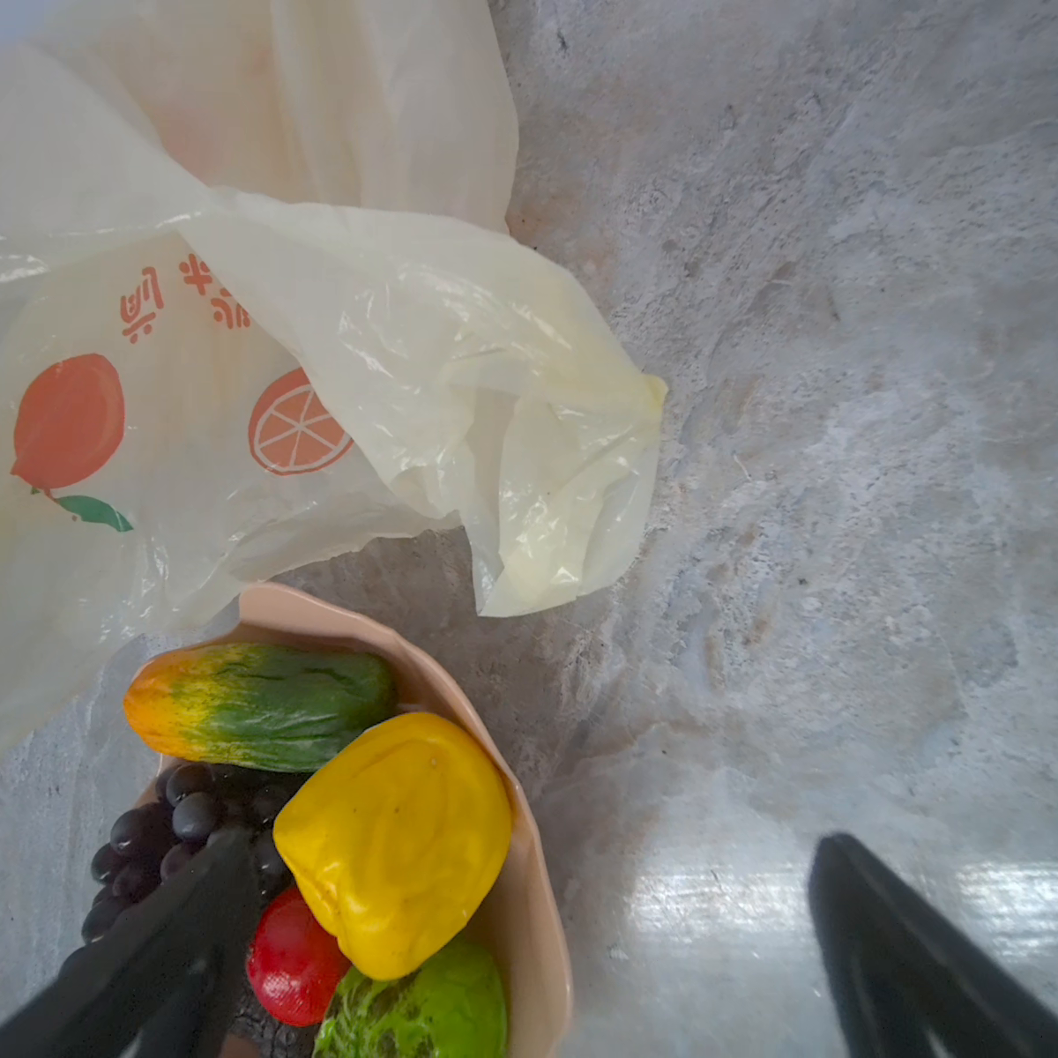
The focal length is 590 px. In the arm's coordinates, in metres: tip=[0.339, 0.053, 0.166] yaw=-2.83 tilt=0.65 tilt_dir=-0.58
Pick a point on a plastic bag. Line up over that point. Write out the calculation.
Plastic bag: pixel (113, 376)
Spot straight below the gripper: (717, 677)
Error right in the picture ≈ -0.229 m
Error up in the picture ≈ 0.114 m
Picture right, in the arm's axes = (cos(yaw), sin(yaw)) = (cos(-2.83), sin(-2.83)) = (-0.952, -0.307)
Picture up, in the arm's axes = (-sin(yaw), cos(yaw)) = (0.307, -0.952)
Move = error right * picture right + error up * picture up = -0.229 * (-0.952, -0.307) + 0.114 * (0.307, -0.952) = (0.253, -0.038) m
Goal = tip + move = (0.339, 0.053) + (0.253, -0.038) = (0.592, 0.015) m
Distance to move = sqrt(0.253^2 + (-0.038)^2) = 0.256 m
Lined up before the move (within 0.02 m)? 0.256 >= 0.02, so no
